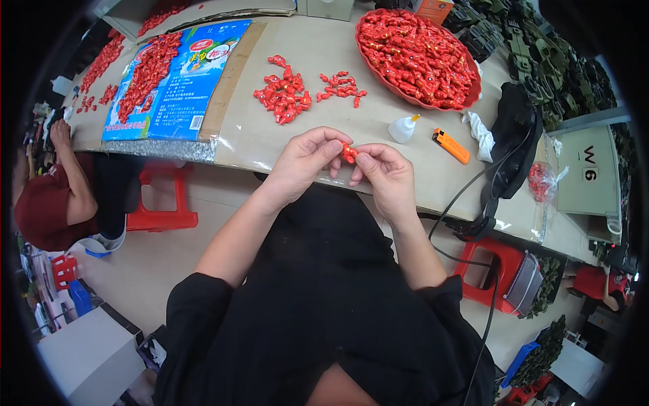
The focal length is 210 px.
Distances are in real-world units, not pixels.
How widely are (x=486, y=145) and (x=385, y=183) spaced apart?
22.3 cm

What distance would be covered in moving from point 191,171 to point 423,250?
3.832 ft

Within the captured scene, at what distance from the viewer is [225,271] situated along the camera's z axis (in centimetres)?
27.2

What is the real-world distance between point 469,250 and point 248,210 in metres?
1.130

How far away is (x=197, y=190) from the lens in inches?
39.56

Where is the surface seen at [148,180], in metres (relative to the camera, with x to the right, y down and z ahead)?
(-1.272, -0.283, 1.033)

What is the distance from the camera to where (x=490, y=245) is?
86.9 cm

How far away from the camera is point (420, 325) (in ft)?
0.631

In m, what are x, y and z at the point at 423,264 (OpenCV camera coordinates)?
(0.148, 0.068, 0.294)

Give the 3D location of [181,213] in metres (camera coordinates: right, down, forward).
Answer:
(-0.796, -0.039, 0.923)

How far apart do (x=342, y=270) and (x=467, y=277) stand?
1124 millimetres

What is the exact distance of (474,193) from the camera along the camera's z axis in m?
0.305

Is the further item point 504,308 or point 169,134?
point 504,308

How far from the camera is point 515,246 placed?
794mm

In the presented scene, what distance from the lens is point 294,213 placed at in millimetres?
442

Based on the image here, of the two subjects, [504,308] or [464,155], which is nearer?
[464,155]

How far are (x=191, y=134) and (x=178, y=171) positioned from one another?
2.946 feet

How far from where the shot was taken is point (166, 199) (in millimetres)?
1051

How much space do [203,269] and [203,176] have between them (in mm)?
929

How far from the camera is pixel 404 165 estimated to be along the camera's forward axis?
0.790ft
